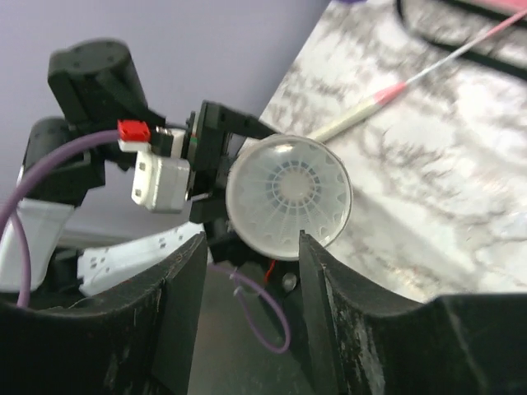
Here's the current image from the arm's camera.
Question for the scene: gripper goes 66 cm ahead in its facing direction — is the black strap near (474, 57) still beyond it? Answer yes or no.

No

In this picture, the black strap near (474, 57) is left of the gripper or right?

For alignment with the black strap near (474, 57), the direction of travel is right.

